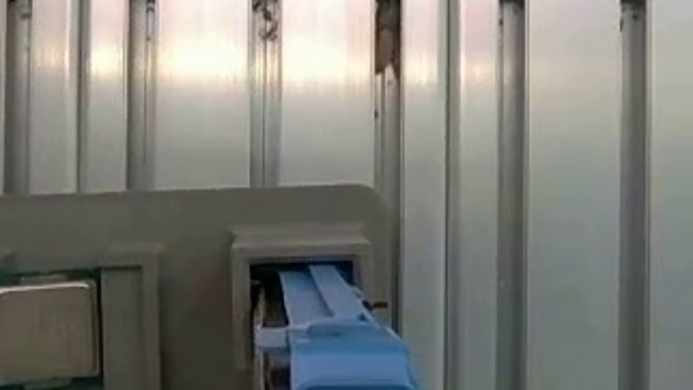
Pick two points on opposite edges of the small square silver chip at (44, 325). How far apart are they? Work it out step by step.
Physical span ~ 3.3 cm
Edge pixels: (44, 279), (44, 386)
Apparent span = 386 - 279 = 107 px
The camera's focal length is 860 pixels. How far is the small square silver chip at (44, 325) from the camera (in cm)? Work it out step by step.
Depth = focal length * physical span / apparent span = 860 * 3.3 / 107 = 26.5 cm
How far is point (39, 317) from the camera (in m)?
0.257
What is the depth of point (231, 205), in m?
0.268
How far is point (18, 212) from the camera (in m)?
0.268
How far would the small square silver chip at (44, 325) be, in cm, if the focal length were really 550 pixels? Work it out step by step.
Depth = focal length * physical span / apparent span = 550 * 3.3 / 107 = 17.0 cm
